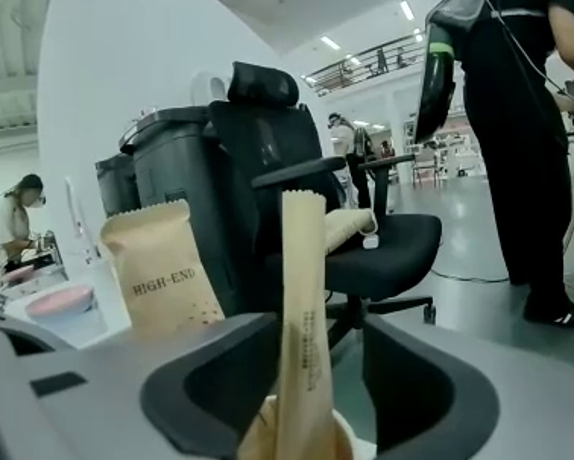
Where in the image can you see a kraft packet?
(160, 266)

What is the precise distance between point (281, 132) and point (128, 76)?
6.433ft

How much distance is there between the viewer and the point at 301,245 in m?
0.107

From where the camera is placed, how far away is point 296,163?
0.951m

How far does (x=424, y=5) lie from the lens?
352.8 cm

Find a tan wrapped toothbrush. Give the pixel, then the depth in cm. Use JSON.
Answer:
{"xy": [304, 325], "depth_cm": 10.4}

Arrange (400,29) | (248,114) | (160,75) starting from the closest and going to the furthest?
(248,114)
(160,75)
(400,29)

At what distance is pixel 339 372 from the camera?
734 mm

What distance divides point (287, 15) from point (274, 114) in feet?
21.202

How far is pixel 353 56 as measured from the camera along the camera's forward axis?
204.69 inches

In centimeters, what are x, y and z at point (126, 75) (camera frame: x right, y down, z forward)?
(-157.0, -139.1, 169.4)

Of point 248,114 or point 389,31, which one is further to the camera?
point 389,31

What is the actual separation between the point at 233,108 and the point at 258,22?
6.715 metres

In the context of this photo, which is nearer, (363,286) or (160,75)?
(363,286)

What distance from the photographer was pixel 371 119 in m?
5.302

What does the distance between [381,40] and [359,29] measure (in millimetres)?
711

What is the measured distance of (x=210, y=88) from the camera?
2.121 m

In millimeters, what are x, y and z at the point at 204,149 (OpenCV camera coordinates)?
(-331, -308, 856)

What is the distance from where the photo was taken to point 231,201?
3.078 ft
